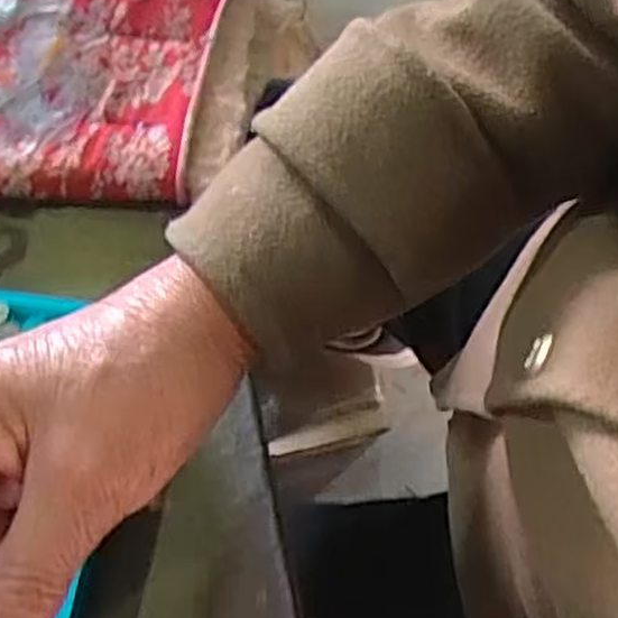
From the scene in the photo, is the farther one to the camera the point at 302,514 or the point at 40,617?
the point at 302,514

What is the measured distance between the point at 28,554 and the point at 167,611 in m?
0.130

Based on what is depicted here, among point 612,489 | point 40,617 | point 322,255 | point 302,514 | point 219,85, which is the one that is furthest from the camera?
point 302,514

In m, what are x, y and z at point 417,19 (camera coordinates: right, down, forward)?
(0.039, -0.105, 0.291)

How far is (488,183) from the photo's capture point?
26.7 cm

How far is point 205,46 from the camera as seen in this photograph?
413 mm

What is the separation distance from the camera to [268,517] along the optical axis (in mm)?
353

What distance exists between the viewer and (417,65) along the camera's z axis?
0.836 feet

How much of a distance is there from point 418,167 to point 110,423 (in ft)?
0.385

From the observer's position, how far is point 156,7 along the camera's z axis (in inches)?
16.57

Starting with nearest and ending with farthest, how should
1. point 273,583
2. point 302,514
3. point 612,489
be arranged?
point 612,489
point 273,583
point 302,514

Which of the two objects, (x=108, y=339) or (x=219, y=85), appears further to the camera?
(x=219, y=85)

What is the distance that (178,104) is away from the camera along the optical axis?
40.0cm

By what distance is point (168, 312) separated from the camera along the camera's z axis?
0.245 meters

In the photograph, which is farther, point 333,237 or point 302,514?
point 302,514

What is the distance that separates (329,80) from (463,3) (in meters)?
0.057

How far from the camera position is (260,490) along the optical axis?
357 millimetres

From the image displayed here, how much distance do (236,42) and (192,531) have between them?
0.238 meters

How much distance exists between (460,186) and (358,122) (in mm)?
39

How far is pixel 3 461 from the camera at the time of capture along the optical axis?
23.3cm

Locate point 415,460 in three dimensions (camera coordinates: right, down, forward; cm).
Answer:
(14.4, 20.1, 113.2)

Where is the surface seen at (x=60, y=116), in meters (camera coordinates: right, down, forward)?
(-0.121, -0.095, 0.409)

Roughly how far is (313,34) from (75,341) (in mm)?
757
